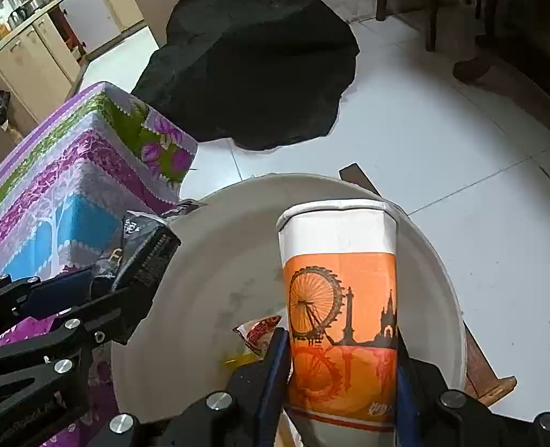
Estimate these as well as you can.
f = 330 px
What's the distance between the packet @ (146, 253) and the bin @ (205, 269)? Reply in plain English. -> Roughly 148 mm in a straight line.
How far is the packet @ (146, 253) from where the picture was taken? Reply in plain English. -> 149 mm.
From the camera's point of view, is the point at (142, 268) or the point at (350, 17) farther away? Reply in plain English. -> Looks like the point at (350, 17).
Who's closer to the camera, the bin @ (205, 269) or the point at (542, 373)? Reply in plain English. -> That's the bin @ (205, 269).
Which is nearer to the camera, would you say: the point at (109, 187) or the point at (370, 263)? Reply in plain English. -> That's the point at (370, 263).
Looking at this photo, is the point at (285, 351) or the point at (96, 403) farther from where the picture was taken? Reply in plain English. -> The farther one is the point at (96, 403).
What's the spatial distance between the point at (370, 263) and the point at (96, 403)? Reply in plain English. -> About 228 mm.
